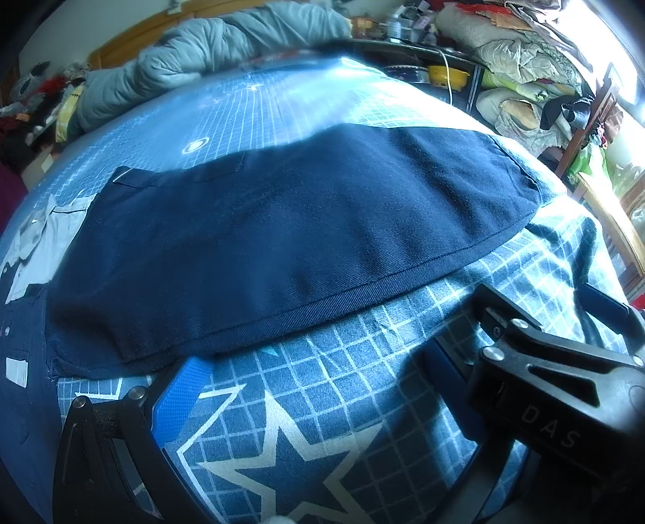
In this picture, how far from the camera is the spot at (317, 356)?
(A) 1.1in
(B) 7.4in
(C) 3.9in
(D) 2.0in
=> (C)
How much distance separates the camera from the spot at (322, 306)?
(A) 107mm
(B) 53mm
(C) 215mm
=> (A)
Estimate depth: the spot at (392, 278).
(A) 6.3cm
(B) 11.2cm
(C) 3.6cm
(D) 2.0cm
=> (B)
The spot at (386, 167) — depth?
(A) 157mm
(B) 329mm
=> (A)
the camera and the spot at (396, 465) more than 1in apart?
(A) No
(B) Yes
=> (B)
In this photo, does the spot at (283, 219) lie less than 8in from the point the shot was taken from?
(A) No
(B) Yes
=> (B)
